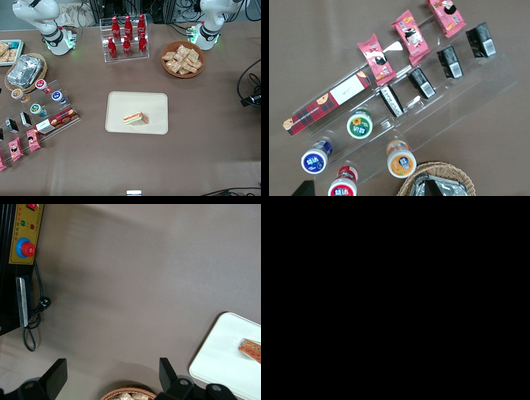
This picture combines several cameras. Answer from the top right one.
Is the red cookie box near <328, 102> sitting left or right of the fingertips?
Left.
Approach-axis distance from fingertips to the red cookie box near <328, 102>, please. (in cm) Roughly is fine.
32 centimeters.
